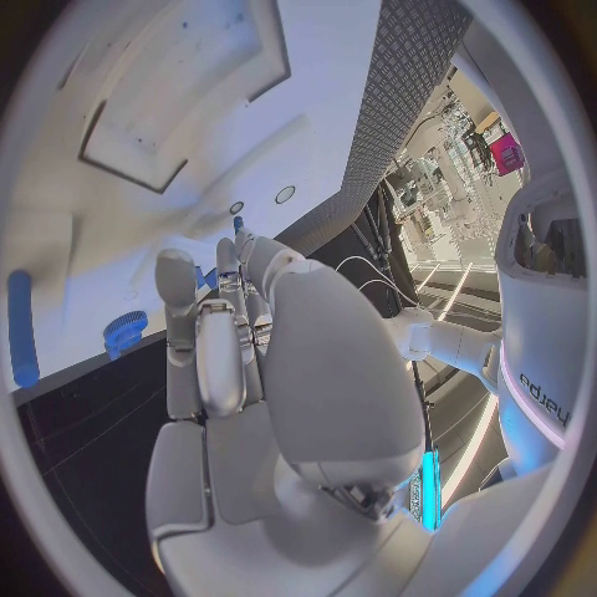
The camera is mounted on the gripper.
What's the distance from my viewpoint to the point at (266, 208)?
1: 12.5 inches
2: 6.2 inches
2
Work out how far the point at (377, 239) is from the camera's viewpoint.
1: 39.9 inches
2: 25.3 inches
2
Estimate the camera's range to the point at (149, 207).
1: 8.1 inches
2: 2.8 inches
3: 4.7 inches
2
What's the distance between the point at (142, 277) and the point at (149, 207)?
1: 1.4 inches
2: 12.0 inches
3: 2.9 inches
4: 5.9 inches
3
